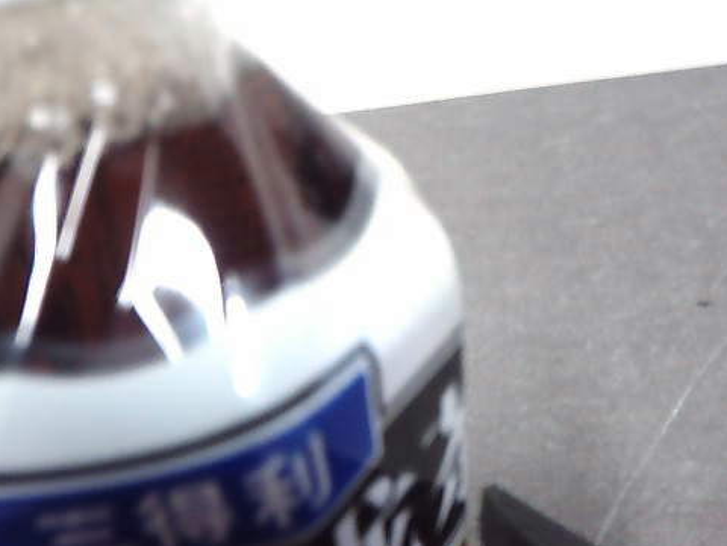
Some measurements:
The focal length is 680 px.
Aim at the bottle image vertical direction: up
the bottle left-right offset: 0.010 metres to the left
